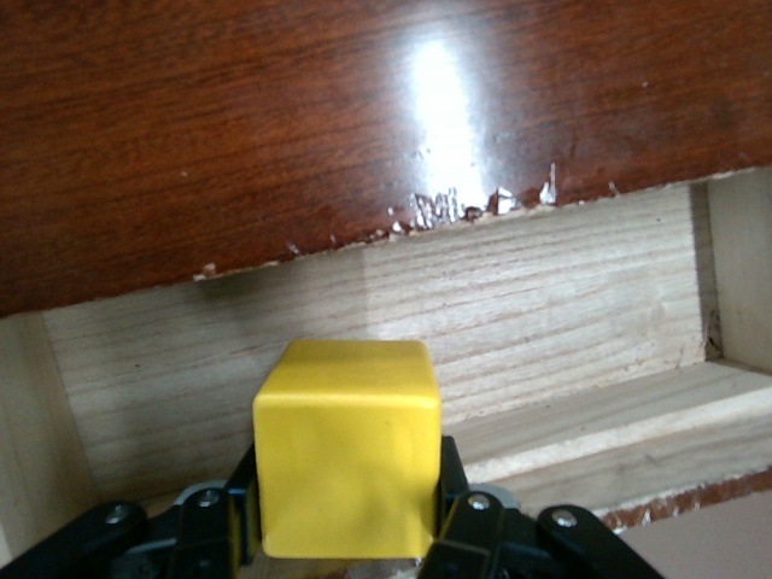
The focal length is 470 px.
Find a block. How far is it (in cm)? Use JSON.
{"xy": [350, 410], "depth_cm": 12.2}
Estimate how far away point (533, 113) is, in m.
0.122
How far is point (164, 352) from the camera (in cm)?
20.2
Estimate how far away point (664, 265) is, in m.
0.226
